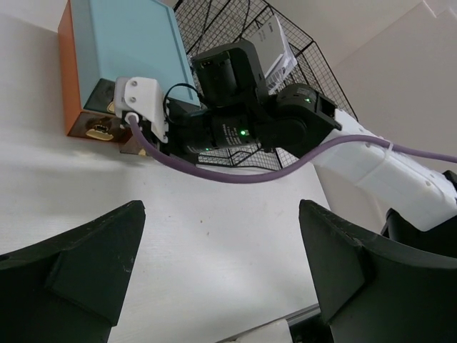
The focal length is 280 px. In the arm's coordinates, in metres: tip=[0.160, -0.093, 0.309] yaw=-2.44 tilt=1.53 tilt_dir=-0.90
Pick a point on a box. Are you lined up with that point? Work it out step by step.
Box: pixel (111, 39)
Going straight down, the gripper lands at: (62, 302)
Error right in the picture ≈ -0.075 m (measured in the arm's xy plane; from this camera angle, the point appears right of the landing spot)
Error up in the picture ≈ 0.304 m
Picture right, in the arm's axes = (cos(yaw), sin(yaw)) = (cos(-2.44), sin(-2.44)) = (-0.764, -0.645)
Picture up, in the arm's axes = (-sin(yaw), cos(yaw)) = (0.645, -0.764)
Move = error right * picture right + error up * picture up = -0.075 * (-0.764, -0.645) + 0.304 * (0.645, -0.764) = (0.253, -0.184) m
New position = tip + move = (0.160, -0.093) + (0.253, -0.184) = (0.413, -0.277) m
Distance to move = sqrt(0.253^2 + (-0.184)^2) = 0.313 m
Lined up (within 0.02 m)? 0.313 >= 0.02, so no
